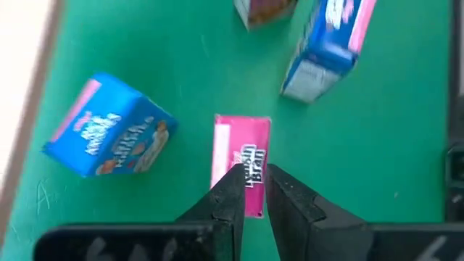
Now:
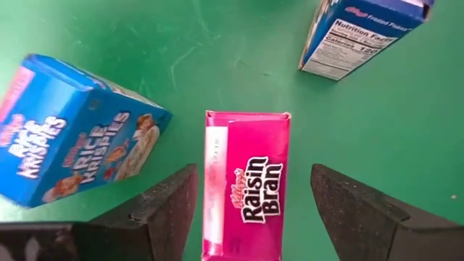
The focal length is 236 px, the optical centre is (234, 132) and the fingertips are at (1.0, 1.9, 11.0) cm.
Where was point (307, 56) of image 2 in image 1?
[285, 84]
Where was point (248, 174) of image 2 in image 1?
[242, 155]
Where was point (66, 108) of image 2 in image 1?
[122, 108]
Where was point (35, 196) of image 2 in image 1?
[92, 168]
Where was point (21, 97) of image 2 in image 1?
[91, 99]
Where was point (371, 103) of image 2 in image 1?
[335, 122]
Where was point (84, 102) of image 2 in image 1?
[135, 105]
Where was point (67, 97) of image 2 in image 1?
[123, 101]
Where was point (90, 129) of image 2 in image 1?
[130, 125]
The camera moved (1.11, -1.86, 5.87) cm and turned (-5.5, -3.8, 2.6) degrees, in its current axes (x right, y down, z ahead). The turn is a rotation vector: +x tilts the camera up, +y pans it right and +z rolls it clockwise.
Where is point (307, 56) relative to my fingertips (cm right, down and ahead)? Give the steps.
Same point in image 1: (285, 84)
Lens distortion: small
Corrected for the turn = (285, 84) rotated by (5.5, 3.8, -2.6) degrees = (300, 56)
Disparity in x = 300 - 307 = -7 px, too small to triangulate
Depth ~ 19.5 cm
Right of the camera = (x - centre x) * depth / focal length = (307 - 234) * 19.5 / 236 = 6.0 cm
Down from the camera = (y - centre y) * depth / focal length = (56 - 132) * 19.5 / 236 = -6.3 cm
Offset = (right, down, depth) - fingertips = (6.0, -6.3, 19.5) - (1.0, 1.9, 11.0) = (5.0, -8.2, 8.5) cm
If I closed now, would that point be between the fingertips? no
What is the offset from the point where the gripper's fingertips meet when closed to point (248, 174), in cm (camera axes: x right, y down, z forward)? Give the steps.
Same point in image 1: (242, 155)
Lens distortion: small
Corrected for the turn = (242, 155) rotated by (5.5, 3.8, -2.6) degrees = (258, 132)
Disparity in y = 132 - 174 = -42 px
Pixels from centre = 132 - 132 = 0 px
Depth = (focal length * move down - pixels from centre * move ahead) / disparity = (236 * (-1.86) - 0 * 5.87) / (-42) = (-438.96 - 0) / (-42) = -438.96 / (-42) = 10.5 cm
Right of the camera = (x - centre x) * depth / focal length = (248 - 234) * 10.5 / 236 = 0.6 cm
Down from the camera = (y - centre y) * depth / focal length = (174 - 132) * 10.5 / 236 = 1.9 cm
Offset = (right, down, depth) - fingertips = (0.6, 1.9, 10.5) - (1.0, 1.9, 11.0) = (-0.4, 0.0, -0.5) cm
If I closed now, would that point be between the fingertips? yes
